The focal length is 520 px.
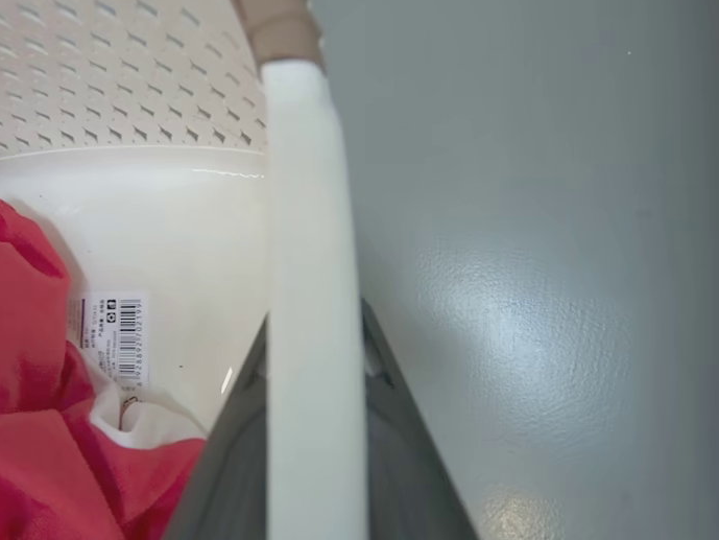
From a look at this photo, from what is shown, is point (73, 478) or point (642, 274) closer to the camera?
point (73, 478)

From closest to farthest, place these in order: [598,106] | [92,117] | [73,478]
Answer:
[73,478], [92,117], [598,106]

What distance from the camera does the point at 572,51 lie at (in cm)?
22.0

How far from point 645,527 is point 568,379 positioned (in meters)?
0.071

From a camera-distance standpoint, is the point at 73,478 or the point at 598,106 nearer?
the point at 73,478

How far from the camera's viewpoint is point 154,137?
0.202m

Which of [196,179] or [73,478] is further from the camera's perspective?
[196,179]

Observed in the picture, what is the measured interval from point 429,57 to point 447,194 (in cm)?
5.9

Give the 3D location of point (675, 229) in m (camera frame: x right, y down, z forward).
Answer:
(0.125, -0.016, 0.219)

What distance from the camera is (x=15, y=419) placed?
15.4 centimetres

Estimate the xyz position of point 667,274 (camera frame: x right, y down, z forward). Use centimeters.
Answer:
(12.3, 0.2, 22.0)

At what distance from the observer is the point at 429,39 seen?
0.736 ft

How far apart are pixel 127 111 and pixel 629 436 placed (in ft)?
0.795

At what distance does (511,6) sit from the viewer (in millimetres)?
221

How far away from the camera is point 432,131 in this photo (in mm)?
227

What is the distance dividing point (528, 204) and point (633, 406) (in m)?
0.094

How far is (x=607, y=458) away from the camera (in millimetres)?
228

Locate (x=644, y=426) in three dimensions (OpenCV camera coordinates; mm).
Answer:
(117, 65, 226)

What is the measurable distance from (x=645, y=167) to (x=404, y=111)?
0.325 ft

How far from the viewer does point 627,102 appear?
21.9 cm

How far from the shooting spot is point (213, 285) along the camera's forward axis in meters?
0.212

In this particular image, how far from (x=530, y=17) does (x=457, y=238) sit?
9.6 cm

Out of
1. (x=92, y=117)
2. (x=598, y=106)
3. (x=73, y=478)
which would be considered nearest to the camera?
(x=73, y=478)
